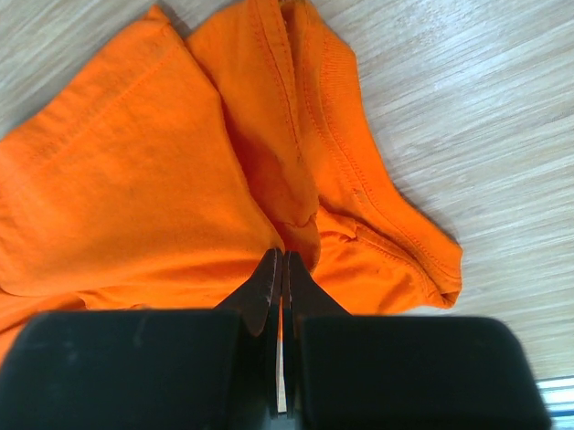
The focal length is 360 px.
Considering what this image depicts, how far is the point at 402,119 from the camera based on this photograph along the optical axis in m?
0.163

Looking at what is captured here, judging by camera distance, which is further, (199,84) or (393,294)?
(393,294)

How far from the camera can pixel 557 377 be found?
0.291 m

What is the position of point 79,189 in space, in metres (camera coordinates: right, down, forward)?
(-0.112, -0.014, 0.193)

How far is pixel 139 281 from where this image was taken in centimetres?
21.8

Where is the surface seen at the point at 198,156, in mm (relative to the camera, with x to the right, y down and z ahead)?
(-43, -28, 174)

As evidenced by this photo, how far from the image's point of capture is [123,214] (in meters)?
0.197

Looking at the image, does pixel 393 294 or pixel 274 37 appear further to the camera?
pixel 393 294

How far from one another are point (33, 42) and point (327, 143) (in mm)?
138

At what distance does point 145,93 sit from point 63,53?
4.1 cm

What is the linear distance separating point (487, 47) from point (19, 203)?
24.7 cm

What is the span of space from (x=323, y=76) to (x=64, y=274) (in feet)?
0.639

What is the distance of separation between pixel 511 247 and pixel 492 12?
0.435ft

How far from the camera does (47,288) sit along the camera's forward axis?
0.231 metres

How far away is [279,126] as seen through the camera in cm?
15.3

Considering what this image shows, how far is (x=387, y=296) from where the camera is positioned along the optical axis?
0.223 metres

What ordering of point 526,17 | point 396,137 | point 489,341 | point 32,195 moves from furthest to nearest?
point 32,195
point 396,137
point 526,17
point 489,341

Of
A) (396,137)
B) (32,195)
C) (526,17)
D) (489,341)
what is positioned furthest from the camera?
(32,195)

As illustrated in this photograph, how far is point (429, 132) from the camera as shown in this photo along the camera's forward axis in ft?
0.546

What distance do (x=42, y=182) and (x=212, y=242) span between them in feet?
0.320

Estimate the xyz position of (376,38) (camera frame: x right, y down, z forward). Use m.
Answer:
(0.036, -0.071, 0.143)

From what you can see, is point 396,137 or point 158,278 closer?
point 396,137

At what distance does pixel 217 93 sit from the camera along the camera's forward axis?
155mm
